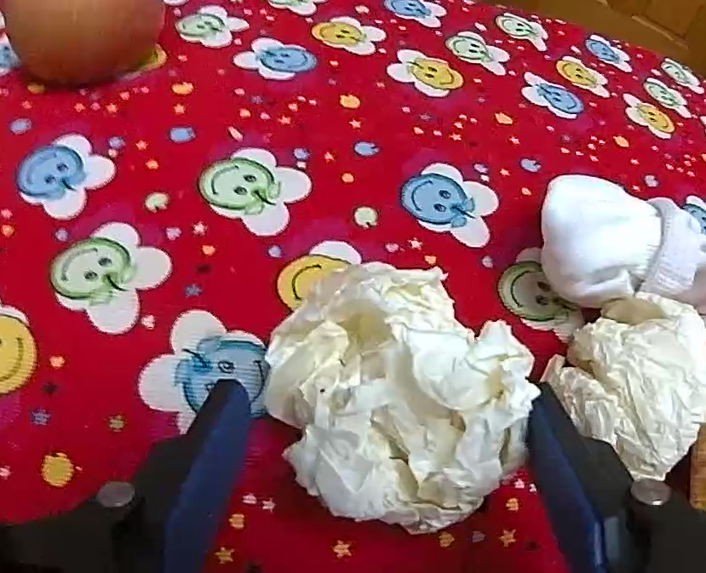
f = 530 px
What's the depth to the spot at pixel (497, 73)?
25.4 cm.
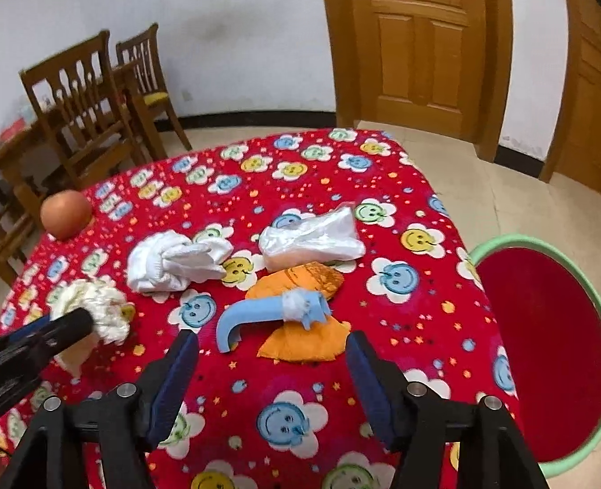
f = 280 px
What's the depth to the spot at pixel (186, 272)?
17.2 cm.
